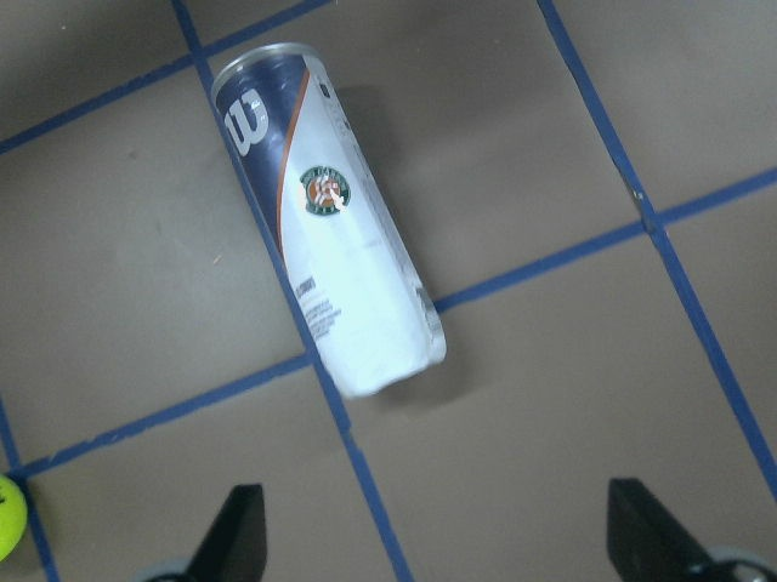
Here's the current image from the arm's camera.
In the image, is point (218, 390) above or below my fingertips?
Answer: above
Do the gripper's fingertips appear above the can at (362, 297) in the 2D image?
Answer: no
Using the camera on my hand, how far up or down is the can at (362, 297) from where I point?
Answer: 39 mm up
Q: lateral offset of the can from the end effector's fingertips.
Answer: 29 mm left
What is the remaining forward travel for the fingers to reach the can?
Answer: 154 mm
